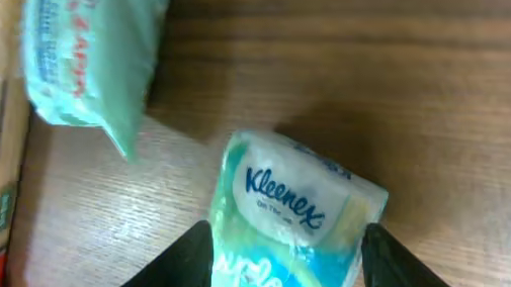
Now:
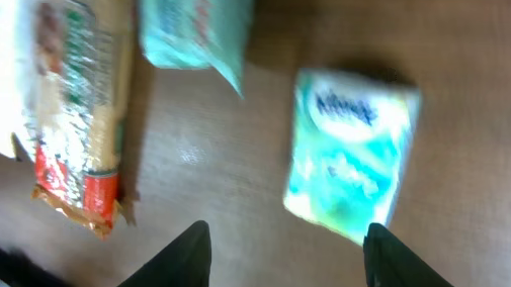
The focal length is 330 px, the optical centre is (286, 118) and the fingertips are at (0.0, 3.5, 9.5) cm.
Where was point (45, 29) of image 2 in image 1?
out of view
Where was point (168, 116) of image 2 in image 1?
[66, 185]
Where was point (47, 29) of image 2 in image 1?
out of view
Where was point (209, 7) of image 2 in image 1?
[89, 50]
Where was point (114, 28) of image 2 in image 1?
out of view
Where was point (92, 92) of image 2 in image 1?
out of view
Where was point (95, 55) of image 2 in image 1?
out of view
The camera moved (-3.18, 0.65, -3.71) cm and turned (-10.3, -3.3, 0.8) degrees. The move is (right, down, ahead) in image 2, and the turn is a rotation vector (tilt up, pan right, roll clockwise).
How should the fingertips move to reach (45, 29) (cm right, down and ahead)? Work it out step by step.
Same point in image 1: out of view, so can't triangulate
Depth ~ 22.7 cm
Right of the camera ~ -16.9 cm
Down from the camera ~ -6.2 cm
Offset = (right, down, depth) - fingertips = (-16.9, -6.2, 22.7) - (0.0, 3.5, 9.5) = (-16.9, -9.7, 13.2) cm
Is that point where the fingertips would close? no
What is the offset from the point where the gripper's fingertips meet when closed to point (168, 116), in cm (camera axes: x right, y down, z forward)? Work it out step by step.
Same point in image 1: (66, 185)
Lens distortion: small
Corrected for the turn = (66, 185) rotated by (10.3, 3.3, -0.8) degrees = (97, 126)
Disparity in x = 97 - 168 = -71 px
Pixels from centre = 97 - 286 = -189 px
Depth = (focal length * move right - pixels from centre * move ahead) / disparity = (330 * (-3.18) - (-189) * (-3.71)) / (-71) = (-1049.4 - 701.19) / (-71) = -1750.59 / (-71) = 24.7 cm
Right of the camera = (x - centre x) * depth / focal length = (168 - 286) * 24.7 / 330 = -8.8 cm
Down from the camera = (y - centre y) * depth / focal length = (116 - 118) * 24.7 / 330 = -0.1 cm
Offset = (right, down, depth) - fingertips = (-8.8, -0.1, 24.7) - (0.0, 3.5, 9.5) = (-8.8, -3.6, 15.2) cm
Is that point where the fingertips would close? no
